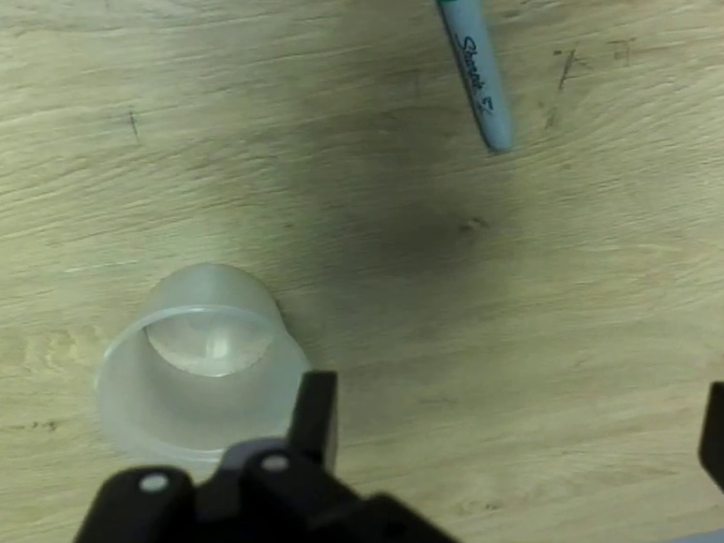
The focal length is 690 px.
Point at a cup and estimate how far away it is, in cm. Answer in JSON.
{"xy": [204, 366], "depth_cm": 45.5}
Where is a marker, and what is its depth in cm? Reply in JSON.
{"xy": [479, 62], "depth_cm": 36.7}
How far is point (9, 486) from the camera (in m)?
0.48
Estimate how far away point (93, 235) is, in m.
0.40
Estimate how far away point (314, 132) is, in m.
0.38
